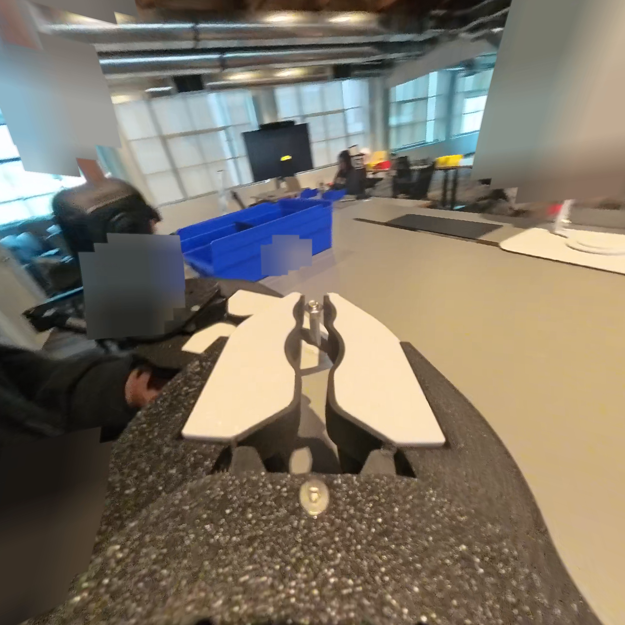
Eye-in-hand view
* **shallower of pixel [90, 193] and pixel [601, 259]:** pixel [90, 193]
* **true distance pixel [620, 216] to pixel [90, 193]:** 78 centimetres
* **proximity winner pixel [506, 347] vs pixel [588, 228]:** pixel [506, 347]
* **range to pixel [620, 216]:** 49 centimetres
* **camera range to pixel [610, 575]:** 13 centimetres
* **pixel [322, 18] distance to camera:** 398 centimetres
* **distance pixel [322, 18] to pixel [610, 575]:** 599 centimetres
